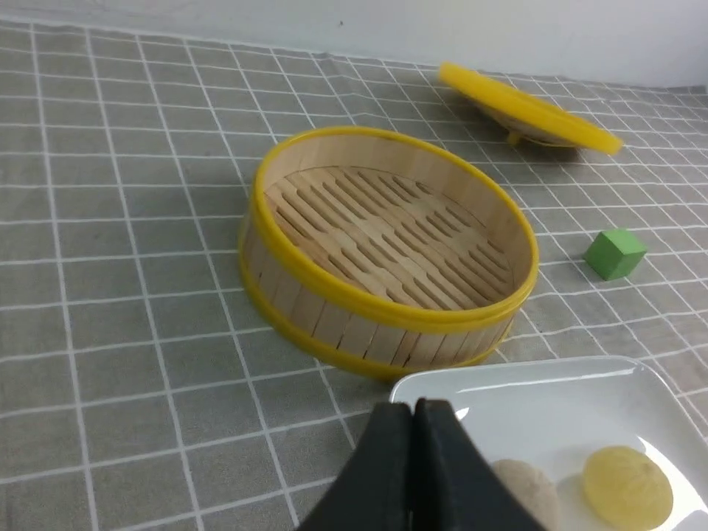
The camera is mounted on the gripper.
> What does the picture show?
A dark gripper is over a white tray holding two roundish items, with a round slatted basket, its apparent lid and a small green block nearby on a gray surface.
> Is it the surface at (451, 453) or the surface at (448, 391) that's farther from the camera?
My answer is the surface at (448, 391).
> Given the surface at (428, 409) and the surface at (681, 345), return the one farther from the camera.
The surface at (681, 345) sits farther back.
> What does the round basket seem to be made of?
Bamboo or wood
> The plate at (572, 380) closer than the surface at (684, 226)? True or false?
True.
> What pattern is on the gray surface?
It has a grid of light lines.
